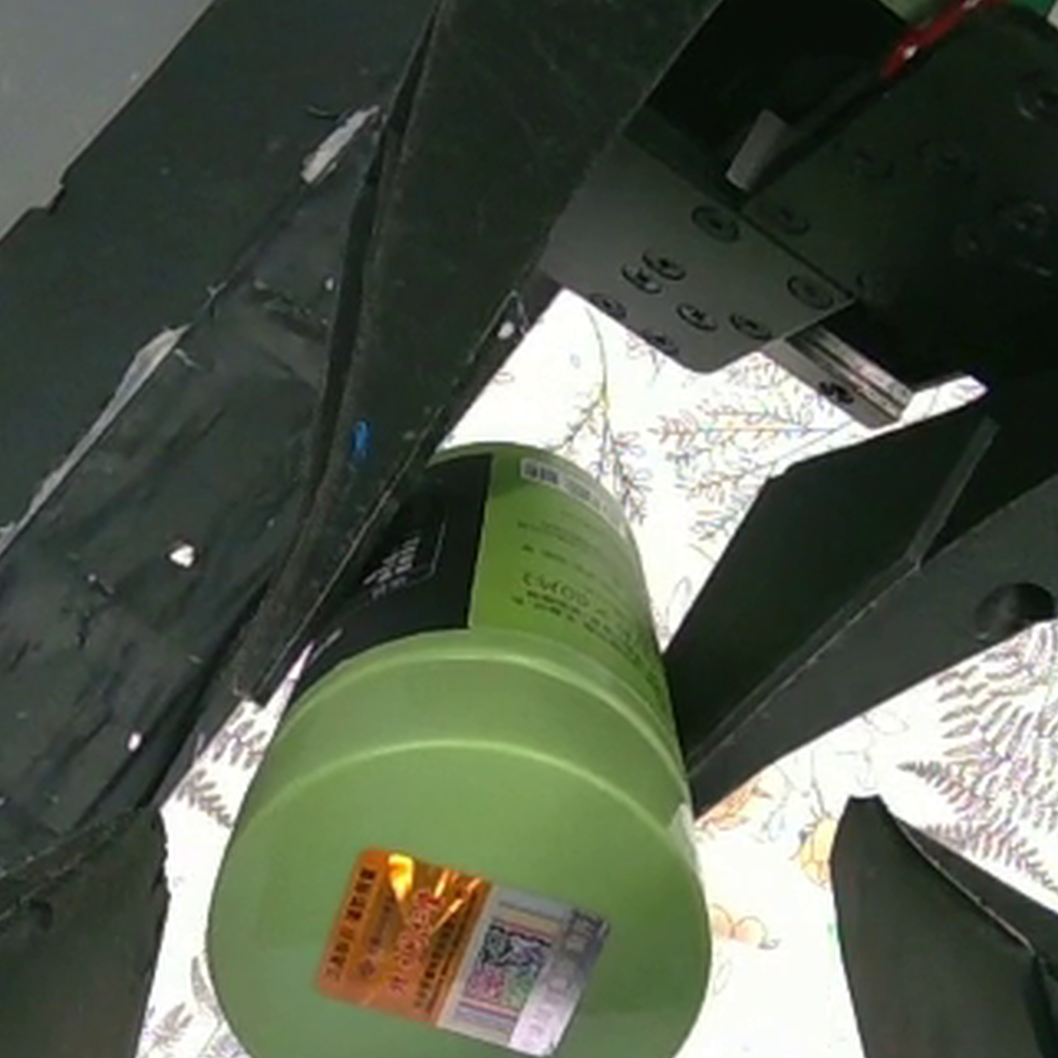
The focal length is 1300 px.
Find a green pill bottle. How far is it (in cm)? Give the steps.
Pixel: (456, 908)
Endpoints: (236, 834), (680, 769)
Size in the image = sqrt((680 - 236)**2 + (834 - 769)**2) = 449 px
Actual size ~ 4.3 cm
Depth = focal length * actual size / size in the image = 1300 * 4.3 / 449 = 12.4 cm
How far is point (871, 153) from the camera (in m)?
0.132
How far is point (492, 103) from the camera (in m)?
0.122
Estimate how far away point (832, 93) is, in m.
0.137
